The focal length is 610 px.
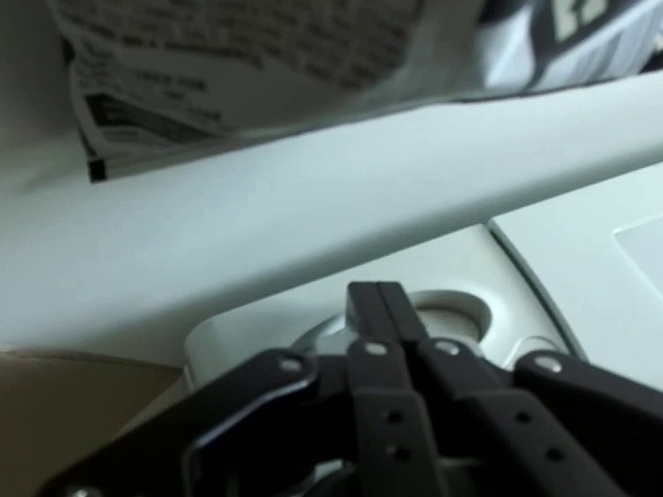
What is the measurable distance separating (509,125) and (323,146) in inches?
2.54

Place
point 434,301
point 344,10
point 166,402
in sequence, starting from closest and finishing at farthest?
1. point 344,10
2. point 434,301
3. point 166,402

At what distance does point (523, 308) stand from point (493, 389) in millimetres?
79

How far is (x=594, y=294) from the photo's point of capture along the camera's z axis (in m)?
0.191

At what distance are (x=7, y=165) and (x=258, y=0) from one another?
79 millimetres

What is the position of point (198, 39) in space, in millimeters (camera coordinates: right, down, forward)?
(-19, -30, 87)

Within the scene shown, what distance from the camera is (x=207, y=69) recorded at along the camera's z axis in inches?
3.60

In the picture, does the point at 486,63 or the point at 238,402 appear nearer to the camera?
the point at 486,63

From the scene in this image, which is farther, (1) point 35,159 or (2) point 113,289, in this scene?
(2) point 113,289

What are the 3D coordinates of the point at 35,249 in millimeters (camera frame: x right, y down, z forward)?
(-76, 0, 149)

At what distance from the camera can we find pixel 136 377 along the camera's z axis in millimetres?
216

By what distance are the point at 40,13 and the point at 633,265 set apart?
17.9cm

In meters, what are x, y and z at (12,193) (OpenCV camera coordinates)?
(-0.073, -0.013, 0.133)

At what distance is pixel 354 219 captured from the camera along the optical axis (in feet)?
0.657

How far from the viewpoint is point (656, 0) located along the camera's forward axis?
0.097 meters

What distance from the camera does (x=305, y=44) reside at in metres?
0.082

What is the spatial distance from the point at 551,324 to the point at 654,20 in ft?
0.332

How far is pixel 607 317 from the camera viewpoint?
0.186m

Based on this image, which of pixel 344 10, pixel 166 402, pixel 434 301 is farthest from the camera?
pixel 166 402

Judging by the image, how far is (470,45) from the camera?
0.252 ft

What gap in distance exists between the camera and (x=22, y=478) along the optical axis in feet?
0.778

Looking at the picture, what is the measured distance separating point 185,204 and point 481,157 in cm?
9.8

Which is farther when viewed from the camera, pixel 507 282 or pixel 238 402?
pixel 507 282
